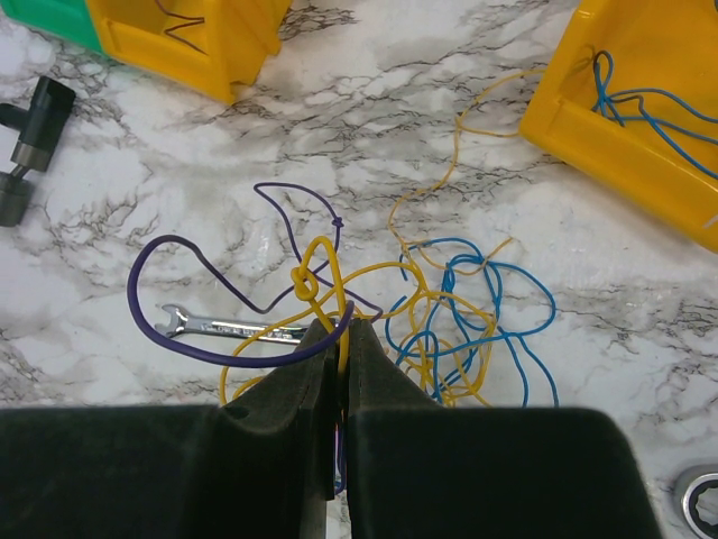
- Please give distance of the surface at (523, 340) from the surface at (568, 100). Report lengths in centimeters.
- About 14 centimeters.
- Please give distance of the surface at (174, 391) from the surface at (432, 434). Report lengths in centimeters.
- About 32 centimeters.
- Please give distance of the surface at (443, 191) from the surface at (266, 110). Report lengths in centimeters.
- About 15 centimeters.
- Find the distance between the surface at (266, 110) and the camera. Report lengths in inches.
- About 13 inches.
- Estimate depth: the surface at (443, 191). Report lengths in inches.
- About 11 inches.
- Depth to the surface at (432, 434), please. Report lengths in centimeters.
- About 3 centimeters.
